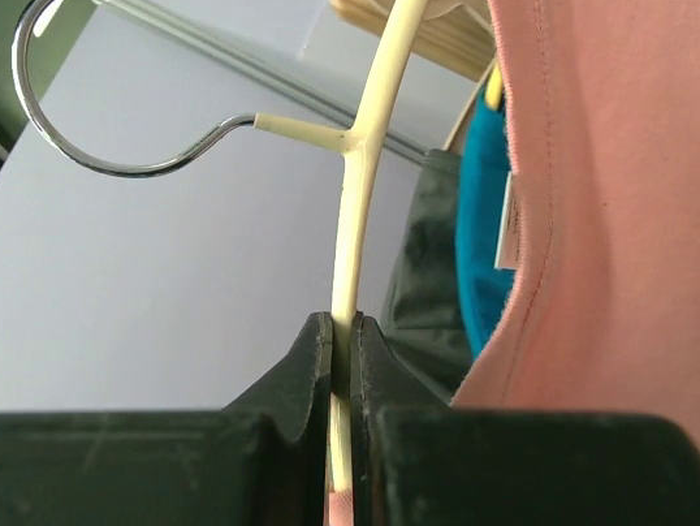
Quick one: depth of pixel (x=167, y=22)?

~85.2 centimetres

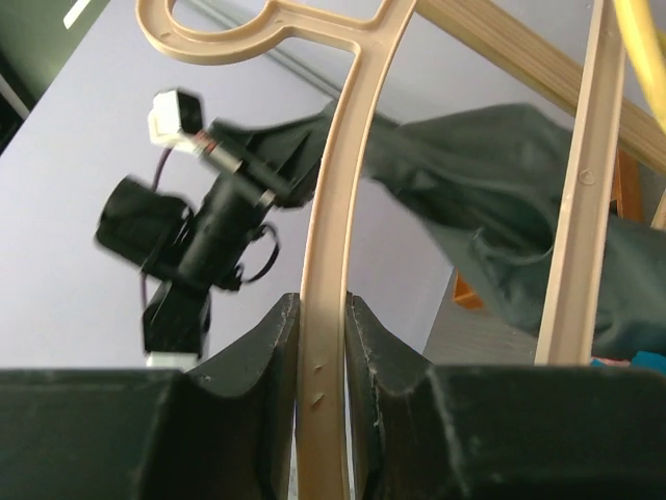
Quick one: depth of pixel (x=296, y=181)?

~34.6 centimetres

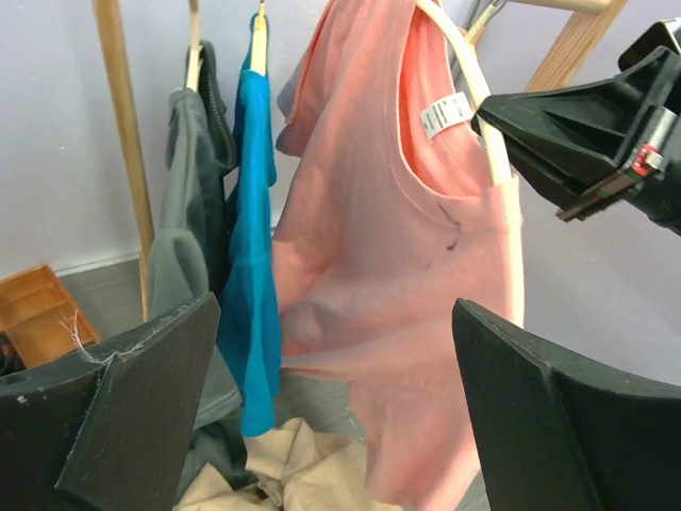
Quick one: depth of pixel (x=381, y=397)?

~36.1 centimetres

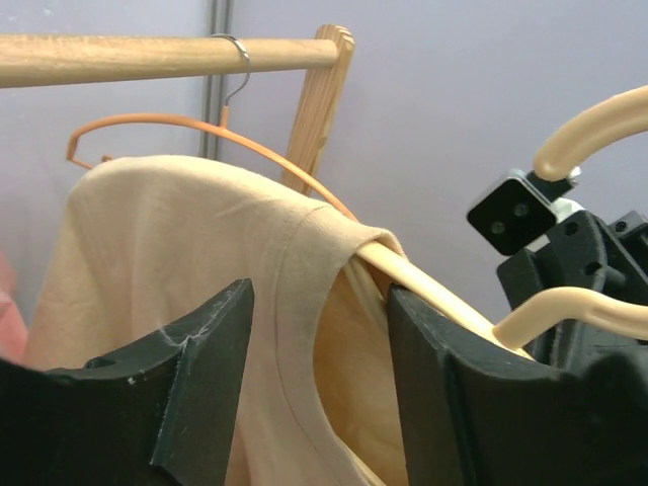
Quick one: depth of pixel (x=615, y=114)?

~8.8 centimetres

